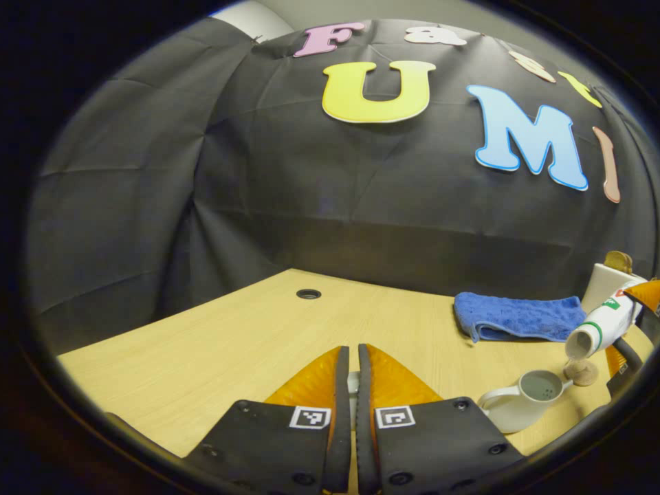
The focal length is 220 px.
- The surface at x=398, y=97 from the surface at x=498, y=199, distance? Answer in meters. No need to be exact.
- It comes to 0.44 m.
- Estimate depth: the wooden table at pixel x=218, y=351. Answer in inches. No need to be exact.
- Depth: 10 in.
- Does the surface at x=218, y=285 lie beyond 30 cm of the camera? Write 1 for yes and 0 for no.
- 1
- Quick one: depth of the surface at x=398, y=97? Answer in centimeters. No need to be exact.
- 49 cm from the camera.
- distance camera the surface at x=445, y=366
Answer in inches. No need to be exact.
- Somewhere near 10 in.
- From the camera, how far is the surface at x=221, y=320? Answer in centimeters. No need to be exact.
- 36 cm from the camera.
